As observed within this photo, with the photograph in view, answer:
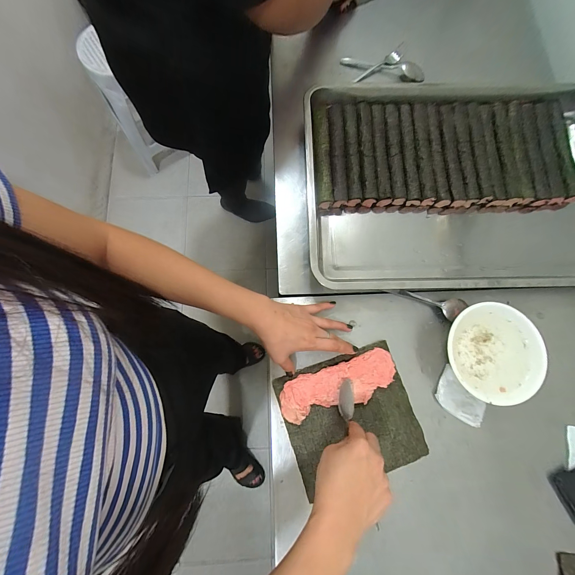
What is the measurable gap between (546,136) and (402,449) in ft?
2.006

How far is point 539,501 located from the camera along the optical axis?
1.280 feet

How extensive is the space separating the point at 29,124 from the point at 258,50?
1438 millimetres

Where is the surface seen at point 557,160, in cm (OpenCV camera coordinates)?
(48.8, -23.0, 47.4)

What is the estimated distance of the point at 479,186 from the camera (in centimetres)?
46.4

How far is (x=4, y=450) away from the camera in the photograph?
110mm

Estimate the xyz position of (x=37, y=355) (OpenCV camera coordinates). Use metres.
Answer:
(-0.122, 0.033, 0.128)

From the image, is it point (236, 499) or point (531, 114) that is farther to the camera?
point (236, 499)

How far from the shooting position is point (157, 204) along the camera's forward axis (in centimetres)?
134.6

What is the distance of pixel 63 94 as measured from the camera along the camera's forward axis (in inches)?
48.86

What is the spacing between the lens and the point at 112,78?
3.004 ft

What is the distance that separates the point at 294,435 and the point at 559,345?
0.454m

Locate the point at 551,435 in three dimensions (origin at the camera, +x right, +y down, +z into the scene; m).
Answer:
(0.411, 0.230, 0.409)

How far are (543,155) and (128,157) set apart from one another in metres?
1.555

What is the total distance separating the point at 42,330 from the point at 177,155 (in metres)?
1.313

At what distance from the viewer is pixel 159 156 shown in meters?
1.255

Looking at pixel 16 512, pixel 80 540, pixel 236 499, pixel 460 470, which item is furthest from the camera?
pixel 236 499

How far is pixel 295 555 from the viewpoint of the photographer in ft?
0.770

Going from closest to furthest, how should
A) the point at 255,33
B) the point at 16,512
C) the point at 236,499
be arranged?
the point at 16,512
the point at 255,33
the point at 236,499

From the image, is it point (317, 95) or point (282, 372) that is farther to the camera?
point (317, 95)

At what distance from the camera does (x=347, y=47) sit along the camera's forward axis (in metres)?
0.605

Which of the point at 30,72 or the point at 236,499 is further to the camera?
the point at 30,72

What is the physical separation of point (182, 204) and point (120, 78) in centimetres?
81.1
